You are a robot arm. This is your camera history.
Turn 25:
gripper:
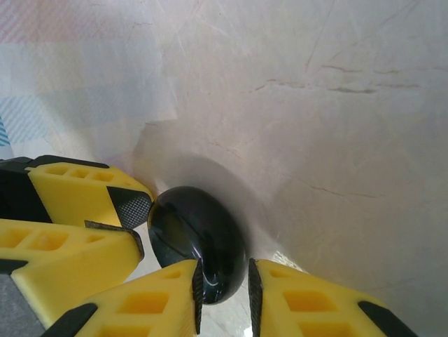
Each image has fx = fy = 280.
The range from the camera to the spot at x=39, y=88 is 0.236m.
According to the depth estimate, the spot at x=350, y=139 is 0.067m from the camera.
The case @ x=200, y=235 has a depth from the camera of 0.096m.
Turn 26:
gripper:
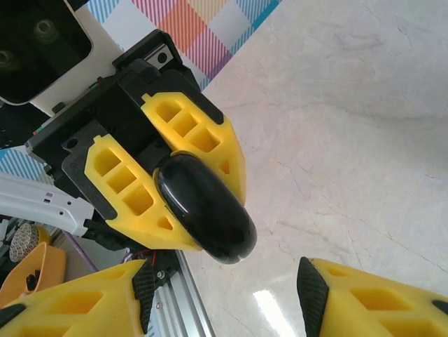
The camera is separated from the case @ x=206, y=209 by 0.096m.
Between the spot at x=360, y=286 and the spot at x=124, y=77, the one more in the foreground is the spot at x=360, y=286.
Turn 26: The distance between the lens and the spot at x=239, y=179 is 0.116m.
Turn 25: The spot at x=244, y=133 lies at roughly 0.090m from the camera.
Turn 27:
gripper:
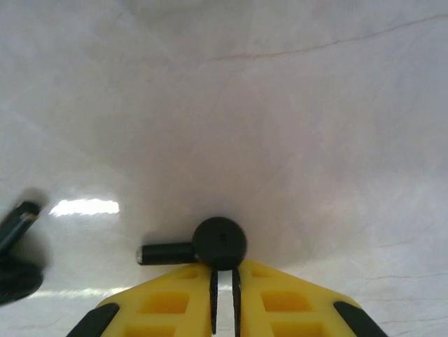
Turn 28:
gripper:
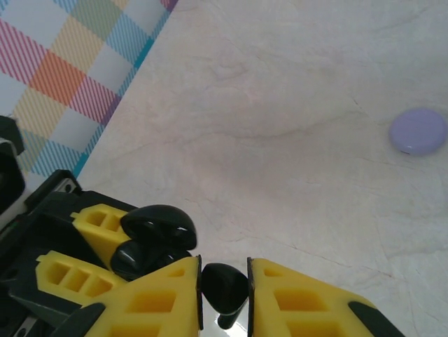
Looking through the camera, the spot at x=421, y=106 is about 0.298m away.
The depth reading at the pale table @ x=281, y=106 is 0.400m.
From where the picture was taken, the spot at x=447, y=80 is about 0.294m away.
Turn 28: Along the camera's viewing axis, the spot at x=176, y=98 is 0.544m out.
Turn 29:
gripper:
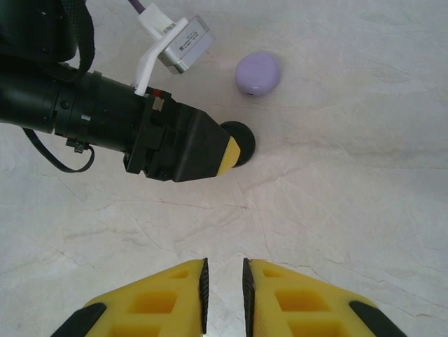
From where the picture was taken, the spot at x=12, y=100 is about 0.175m away.
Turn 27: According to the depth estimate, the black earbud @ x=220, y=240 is 0.080m from the camera.
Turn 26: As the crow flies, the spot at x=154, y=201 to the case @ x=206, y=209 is 0.028m.
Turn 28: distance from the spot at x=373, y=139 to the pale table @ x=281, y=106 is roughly 0.136m
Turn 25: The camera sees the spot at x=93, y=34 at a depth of 0.139m.
